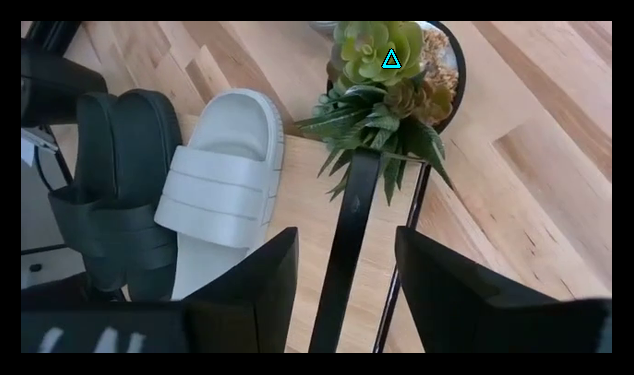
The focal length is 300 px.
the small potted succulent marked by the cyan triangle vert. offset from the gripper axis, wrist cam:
Up 7 centimetres
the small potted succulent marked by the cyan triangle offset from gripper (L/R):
Right 4 centimetres
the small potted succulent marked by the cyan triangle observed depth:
20 centimetres
